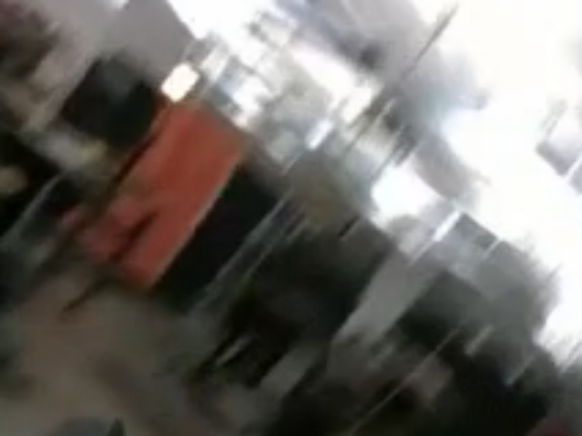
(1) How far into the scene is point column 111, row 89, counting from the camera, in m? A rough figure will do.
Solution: 5.01 m
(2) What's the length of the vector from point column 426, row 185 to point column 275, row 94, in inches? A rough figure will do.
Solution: 42 in
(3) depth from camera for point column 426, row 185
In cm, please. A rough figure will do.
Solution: 543 cm
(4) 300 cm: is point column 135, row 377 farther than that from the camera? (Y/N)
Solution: Y
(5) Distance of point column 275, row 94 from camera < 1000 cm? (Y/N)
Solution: Y
